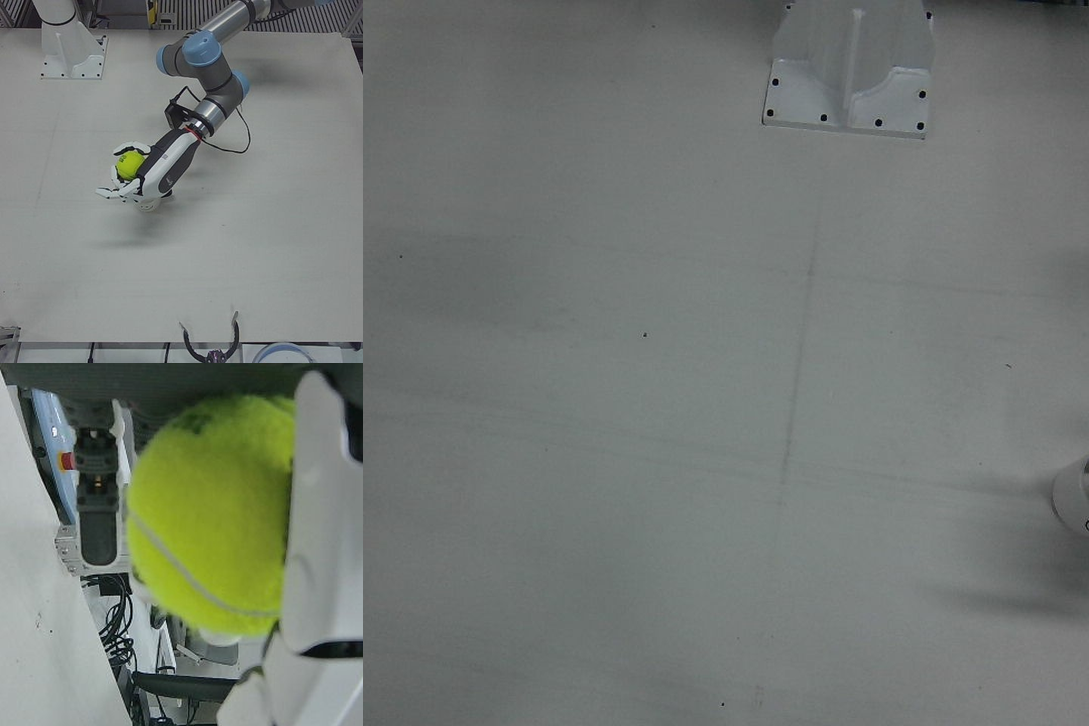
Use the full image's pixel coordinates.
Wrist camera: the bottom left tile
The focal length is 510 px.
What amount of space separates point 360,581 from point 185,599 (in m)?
0.045

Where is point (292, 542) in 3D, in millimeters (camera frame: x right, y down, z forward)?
(18, 0, 87)

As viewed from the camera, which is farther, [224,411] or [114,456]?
[114,456]

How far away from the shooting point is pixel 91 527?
0.623 ft

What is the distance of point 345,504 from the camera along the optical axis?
7.7 cm

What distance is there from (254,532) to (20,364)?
0.052 metres

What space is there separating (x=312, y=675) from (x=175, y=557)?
36mm

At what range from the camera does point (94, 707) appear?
2.594ft

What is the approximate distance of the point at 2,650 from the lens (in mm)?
517

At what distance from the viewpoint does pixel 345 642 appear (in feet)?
0.295

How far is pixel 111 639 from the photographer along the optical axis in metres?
1.035

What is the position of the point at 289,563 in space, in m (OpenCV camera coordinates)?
(0.018, 0.003, 0.088)

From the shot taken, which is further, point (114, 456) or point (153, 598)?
point (114, 456)

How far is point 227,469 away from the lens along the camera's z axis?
3.88 inches

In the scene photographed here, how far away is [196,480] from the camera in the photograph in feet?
0.331

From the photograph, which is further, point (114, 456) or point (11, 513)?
point (11, 513)

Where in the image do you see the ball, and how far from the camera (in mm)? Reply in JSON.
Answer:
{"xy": [215, 512], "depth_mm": 101}

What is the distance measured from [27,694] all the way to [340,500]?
0.555m
